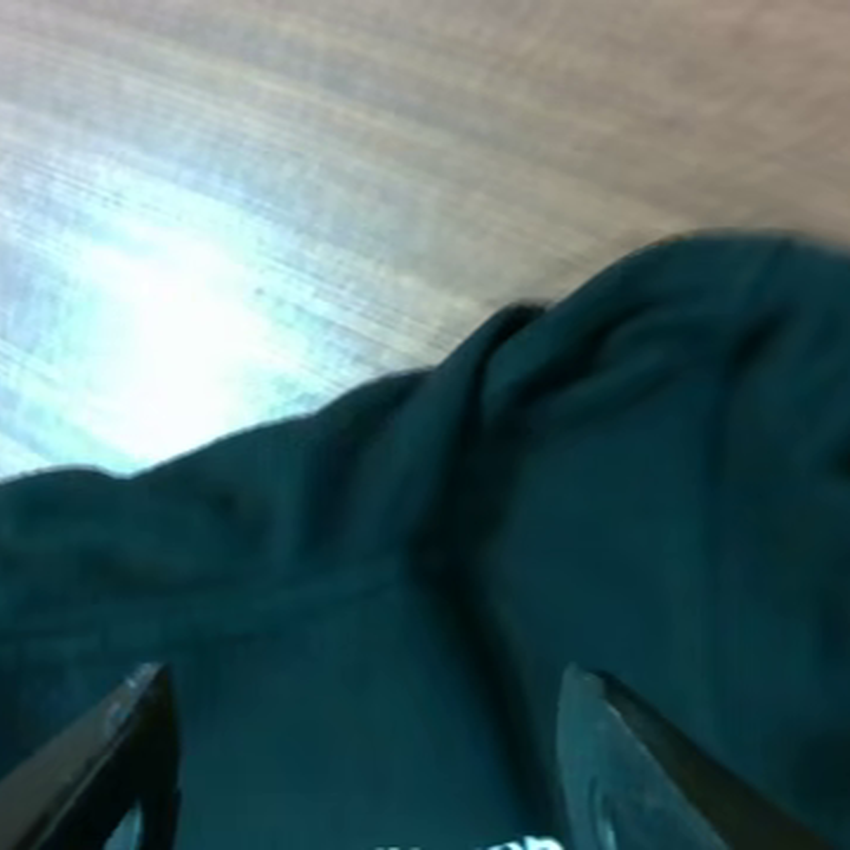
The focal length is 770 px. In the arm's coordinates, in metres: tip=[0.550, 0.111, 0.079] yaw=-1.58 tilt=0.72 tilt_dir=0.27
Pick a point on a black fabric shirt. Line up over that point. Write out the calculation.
Black fabric shirt: pixel (648, 499)
Where the gripper would land: (474, 669)
Offset right in the image ≈ 0.041 m
Offset up in the image ≈ 0.037 m
Image right, in the arm's axes = (cos(yaw), sin(yaw)) = (cos(-1.58), sin(-1.58)) = (-0.009, -1.000)
Image up, in the arm's axes = (-sin(yaw), cos(yaw)) = (1.000, -0.009)
Move = offset right × image right + offset up × image up = 0.041 × (-0.009, -1.000) + 0.037 × (1.000, -0.009) = (0.037, -0.041) m
Target = tip + move = (0.550, 0.111) + (0.037, -0.041) = (0.587, 0.070) m
Length of the move = √(0.037² + (-0.041)²) = 0.055 m
Lined up to begin with (within 0.02 m)? 0.055 ≥ 0.02, so no
